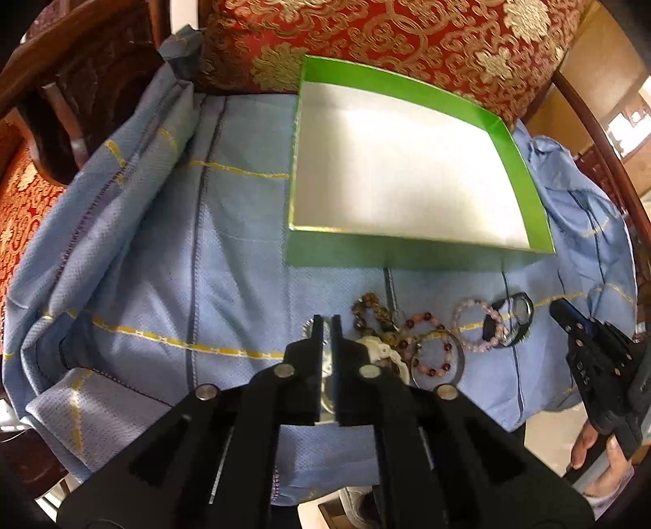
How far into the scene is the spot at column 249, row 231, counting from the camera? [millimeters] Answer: About 200 millimeters from the camera.
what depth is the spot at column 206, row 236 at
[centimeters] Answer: 18.5 centimeters, roughly.
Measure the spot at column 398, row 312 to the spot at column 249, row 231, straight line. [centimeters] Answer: About 14.5 centimeters.
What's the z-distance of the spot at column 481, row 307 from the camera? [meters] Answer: 0.227 meters.
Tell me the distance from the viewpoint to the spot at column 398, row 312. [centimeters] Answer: Its depth is about 20.7 centimeters.
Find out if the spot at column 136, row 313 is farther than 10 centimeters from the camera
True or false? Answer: True.
